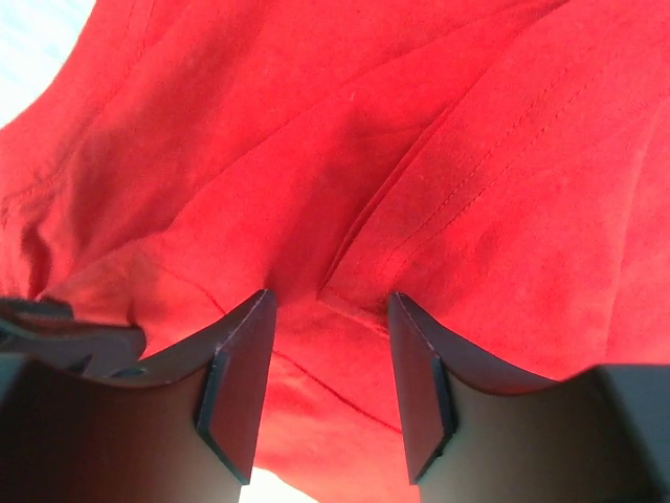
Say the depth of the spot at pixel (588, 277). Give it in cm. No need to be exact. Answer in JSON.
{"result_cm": 13}
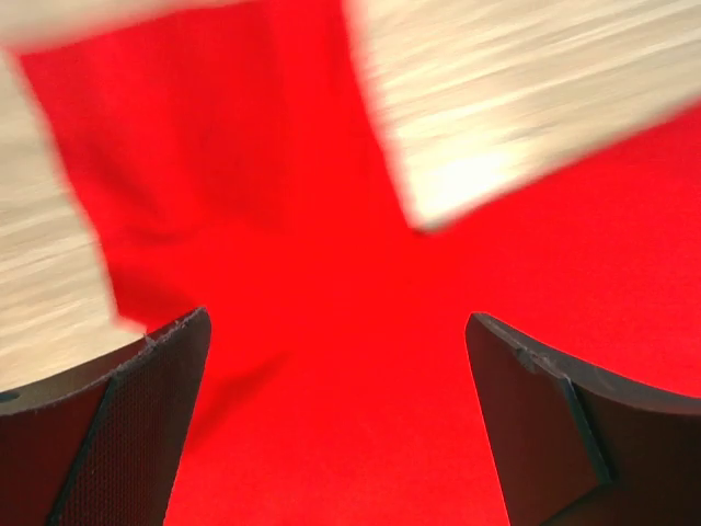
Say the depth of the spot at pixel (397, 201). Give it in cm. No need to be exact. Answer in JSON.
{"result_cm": 26}
